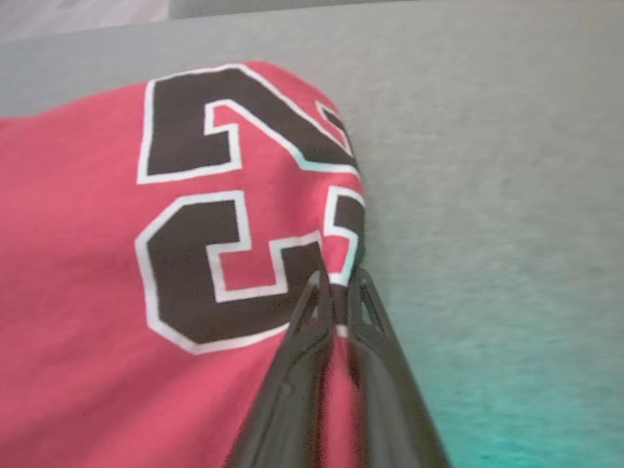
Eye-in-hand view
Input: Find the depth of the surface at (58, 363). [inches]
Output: 3.6 in.
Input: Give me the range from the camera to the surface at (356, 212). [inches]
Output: 4.1 in.
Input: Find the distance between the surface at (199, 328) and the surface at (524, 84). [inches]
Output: 6.7 in.
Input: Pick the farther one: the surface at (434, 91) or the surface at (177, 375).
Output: The surface at (434, 91).
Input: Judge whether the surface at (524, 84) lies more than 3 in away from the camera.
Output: Yes.
